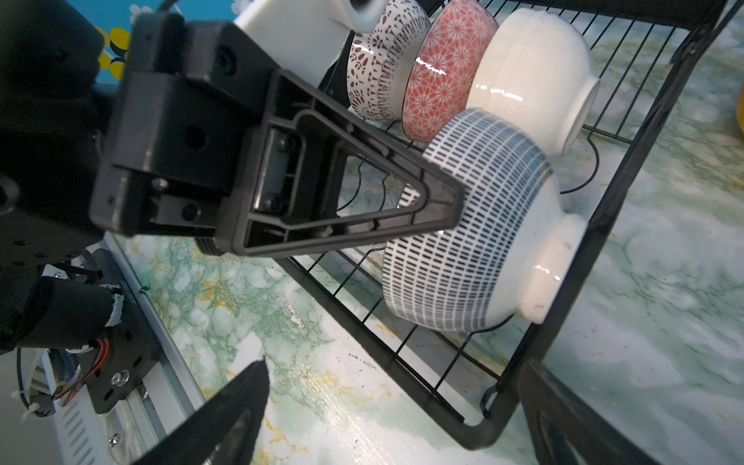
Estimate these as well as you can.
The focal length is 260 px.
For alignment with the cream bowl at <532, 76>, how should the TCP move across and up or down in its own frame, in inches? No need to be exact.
right 4in; up 4in

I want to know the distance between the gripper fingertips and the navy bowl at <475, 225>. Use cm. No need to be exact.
6cm

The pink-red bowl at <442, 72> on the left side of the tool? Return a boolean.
false

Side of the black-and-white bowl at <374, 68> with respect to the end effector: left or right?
left

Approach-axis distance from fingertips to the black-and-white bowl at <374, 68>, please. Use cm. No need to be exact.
20cm

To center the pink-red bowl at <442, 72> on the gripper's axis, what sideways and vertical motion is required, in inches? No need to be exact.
right 2in; up 4in

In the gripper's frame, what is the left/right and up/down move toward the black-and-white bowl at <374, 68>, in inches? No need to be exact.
left 1in; up 4in

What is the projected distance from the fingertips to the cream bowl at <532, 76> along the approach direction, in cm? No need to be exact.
13cm

